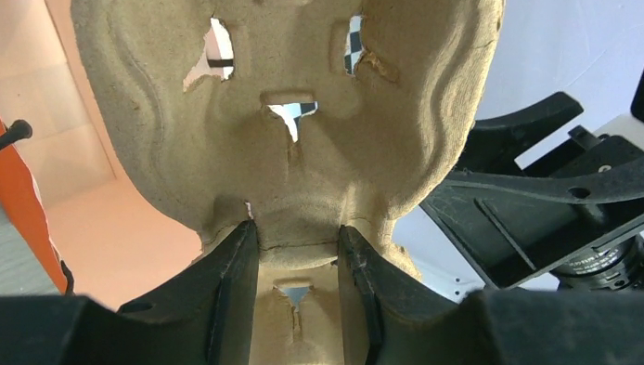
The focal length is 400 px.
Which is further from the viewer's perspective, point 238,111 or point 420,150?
point 238,111

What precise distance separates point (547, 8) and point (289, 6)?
0.645 m

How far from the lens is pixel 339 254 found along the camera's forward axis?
5.58 inches

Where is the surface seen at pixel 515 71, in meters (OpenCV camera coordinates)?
(0.324, -0.187, 0.683)

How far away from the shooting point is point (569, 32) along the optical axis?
2.027 feet

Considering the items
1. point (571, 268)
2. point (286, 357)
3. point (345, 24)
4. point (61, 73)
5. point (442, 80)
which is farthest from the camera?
point (61, 73)

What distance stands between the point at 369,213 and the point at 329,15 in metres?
0.069

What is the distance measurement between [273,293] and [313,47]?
9.6cm

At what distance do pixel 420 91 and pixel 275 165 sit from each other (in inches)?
2.18

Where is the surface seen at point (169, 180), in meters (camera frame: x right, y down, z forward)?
(-0.048, -0.001, 0.124)

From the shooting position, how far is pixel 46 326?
0.105 ft

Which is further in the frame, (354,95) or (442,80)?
(354,95)

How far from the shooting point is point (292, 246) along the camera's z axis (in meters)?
0.146

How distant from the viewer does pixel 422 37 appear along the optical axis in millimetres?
110

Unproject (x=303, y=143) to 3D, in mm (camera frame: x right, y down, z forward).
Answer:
(-7, -14, 147)

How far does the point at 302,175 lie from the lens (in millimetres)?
141

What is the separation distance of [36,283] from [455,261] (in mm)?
544

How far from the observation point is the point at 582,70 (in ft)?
2.047

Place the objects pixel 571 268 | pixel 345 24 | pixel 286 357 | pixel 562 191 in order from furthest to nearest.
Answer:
pixel 571 268 → pixel 562 191 → pixel 286 357 → pixel 345 24

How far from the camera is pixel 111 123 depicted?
0.107 m

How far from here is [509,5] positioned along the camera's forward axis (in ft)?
2.151

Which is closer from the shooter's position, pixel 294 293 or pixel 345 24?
pixel 345 24
